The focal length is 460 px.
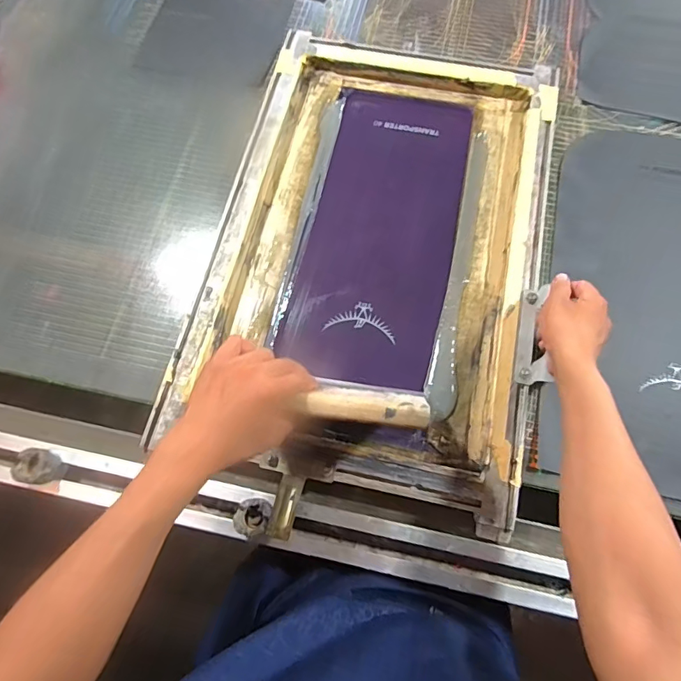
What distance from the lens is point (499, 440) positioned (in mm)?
513

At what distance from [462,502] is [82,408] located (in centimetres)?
122.9

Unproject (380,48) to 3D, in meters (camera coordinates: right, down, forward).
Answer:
(0.064, -0.456, 0.693)

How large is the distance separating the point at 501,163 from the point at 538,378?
1.080 ft

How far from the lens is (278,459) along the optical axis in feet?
1.71

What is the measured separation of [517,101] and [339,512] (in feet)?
2.09

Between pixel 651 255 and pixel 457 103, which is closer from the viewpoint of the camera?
pixel 651 255

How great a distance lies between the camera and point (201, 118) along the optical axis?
71.5cm

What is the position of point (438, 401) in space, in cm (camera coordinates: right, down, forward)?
(11.9, 7.3, 55.2)

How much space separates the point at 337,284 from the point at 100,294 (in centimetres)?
31.9

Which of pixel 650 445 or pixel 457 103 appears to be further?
pixel 457 103

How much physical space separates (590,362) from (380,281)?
0.917 ft

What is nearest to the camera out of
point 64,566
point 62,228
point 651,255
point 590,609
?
point 590,609

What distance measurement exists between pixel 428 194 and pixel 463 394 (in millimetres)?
286

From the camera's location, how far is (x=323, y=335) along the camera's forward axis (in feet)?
1.94

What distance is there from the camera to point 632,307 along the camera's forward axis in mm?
574

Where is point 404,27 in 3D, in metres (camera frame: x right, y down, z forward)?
(0.108, -0.523, 0.737)

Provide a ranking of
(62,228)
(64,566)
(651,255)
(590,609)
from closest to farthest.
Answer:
(590,609), (64,566), (651,255), (62,228)

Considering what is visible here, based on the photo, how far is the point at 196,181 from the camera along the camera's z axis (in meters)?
0.68

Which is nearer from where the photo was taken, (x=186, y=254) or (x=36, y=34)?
(x=186, y=254)

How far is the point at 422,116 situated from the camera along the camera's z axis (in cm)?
68.1

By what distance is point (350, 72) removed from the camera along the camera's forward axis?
0.70 metres

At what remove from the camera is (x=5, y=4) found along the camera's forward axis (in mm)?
816
